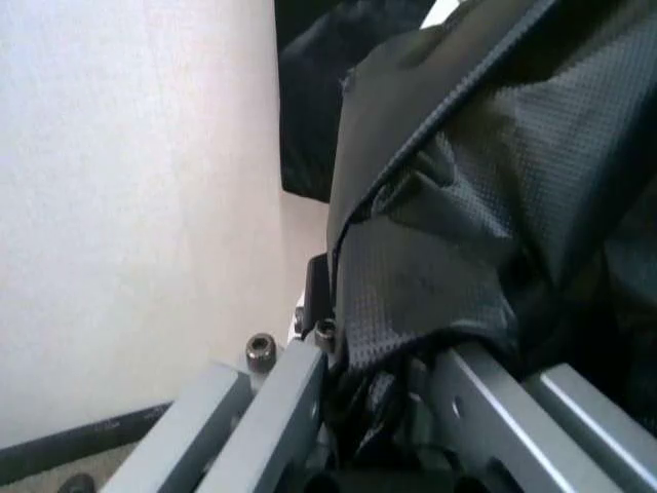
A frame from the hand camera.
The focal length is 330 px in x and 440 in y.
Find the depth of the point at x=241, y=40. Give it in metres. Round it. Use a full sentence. Along the camera's viewing axis, the point at x=241, y=40 is 0.28 m out.
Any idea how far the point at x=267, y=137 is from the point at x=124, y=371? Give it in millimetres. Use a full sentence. The real-world distance between the point at x=267, y=137 and the point at x=124, y=371 is approximately 310 mm.
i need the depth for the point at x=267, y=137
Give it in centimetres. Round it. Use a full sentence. The distance from the camera to the point at x=267, y=137 is 33 cm.
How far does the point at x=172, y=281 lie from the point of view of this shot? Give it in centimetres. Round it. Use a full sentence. Looking through the camera, the point at x=172, y=281 is about 39 cm away.
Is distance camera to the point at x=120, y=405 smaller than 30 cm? No
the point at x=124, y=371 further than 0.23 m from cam Yes
